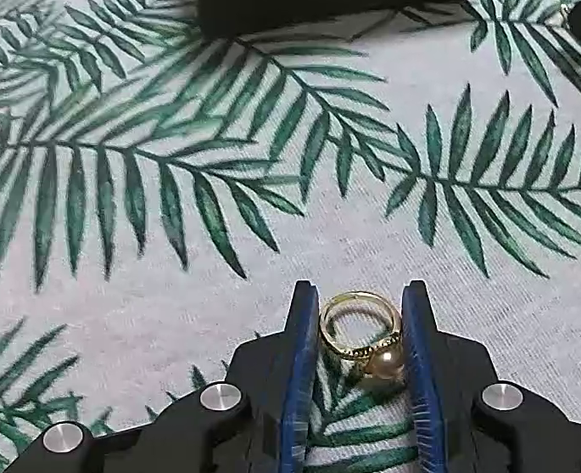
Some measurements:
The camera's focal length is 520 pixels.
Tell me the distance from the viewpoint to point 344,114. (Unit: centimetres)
That's 18.0 centimetres.
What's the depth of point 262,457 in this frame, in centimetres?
About 6.9 centimetres from the camera.
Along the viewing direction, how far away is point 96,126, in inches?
Around 7.1 inches.
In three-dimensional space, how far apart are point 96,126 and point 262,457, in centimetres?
Around 14.9 centimetres, point to point.
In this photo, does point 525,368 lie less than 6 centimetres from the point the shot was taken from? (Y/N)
N.
